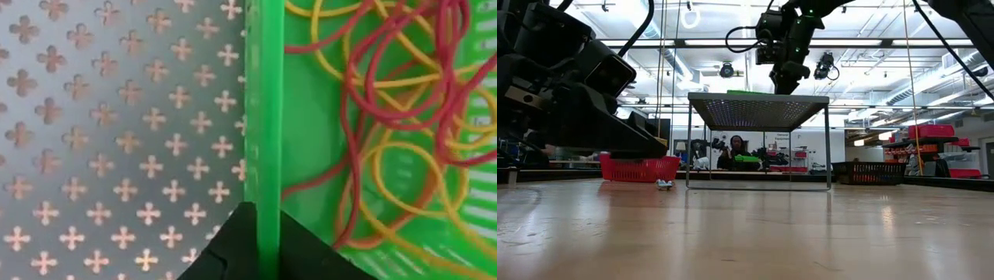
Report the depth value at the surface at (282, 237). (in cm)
8.2 cm.
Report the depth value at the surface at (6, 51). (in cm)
19.9 cm.
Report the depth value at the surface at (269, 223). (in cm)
7.7 cm.
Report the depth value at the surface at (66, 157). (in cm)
20.5 cm.
